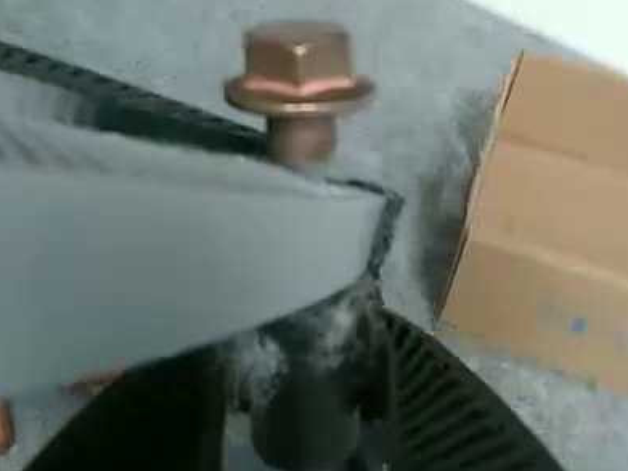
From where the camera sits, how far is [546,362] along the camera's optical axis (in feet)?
0.871

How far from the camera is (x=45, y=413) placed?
0.234 metres

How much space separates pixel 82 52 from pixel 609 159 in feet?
0.941

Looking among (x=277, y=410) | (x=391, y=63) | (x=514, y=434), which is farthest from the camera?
(x=391, y=63)

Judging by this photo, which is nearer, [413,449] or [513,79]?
[413,449]

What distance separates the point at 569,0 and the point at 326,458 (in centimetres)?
42.3

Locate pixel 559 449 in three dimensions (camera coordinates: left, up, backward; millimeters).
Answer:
(-82, -71, -245)

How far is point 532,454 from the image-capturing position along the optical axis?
9.0 cm

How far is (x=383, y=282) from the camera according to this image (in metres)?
0.293

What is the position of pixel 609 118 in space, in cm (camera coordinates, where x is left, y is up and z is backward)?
(-14.6, 5.8, -35.0)

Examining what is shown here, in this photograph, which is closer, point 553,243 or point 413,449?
point 413,449

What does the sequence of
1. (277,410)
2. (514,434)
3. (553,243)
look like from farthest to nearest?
(553,243) > (277,410) > (514,434)

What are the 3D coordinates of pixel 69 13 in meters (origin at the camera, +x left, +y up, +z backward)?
(0.145, 0.132, -0.429)

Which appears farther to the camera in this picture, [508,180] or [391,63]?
[391,63]

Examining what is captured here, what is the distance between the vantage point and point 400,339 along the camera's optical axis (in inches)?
4.56

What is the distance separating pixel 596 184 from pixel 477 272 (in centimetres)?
14.1

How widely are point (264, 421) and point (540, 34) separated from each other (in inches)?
17.15

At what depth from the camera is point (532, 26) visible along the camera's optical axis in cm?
48.6

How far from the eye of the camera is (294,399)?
11.4 cm

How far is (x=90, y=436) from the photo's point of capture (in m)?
0.093

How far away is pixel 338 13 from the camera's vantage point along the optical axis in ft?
1.552

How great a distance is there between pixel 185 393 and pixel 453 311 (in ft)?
0.588

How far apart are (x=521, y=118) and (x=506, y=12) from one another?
0.527 ft
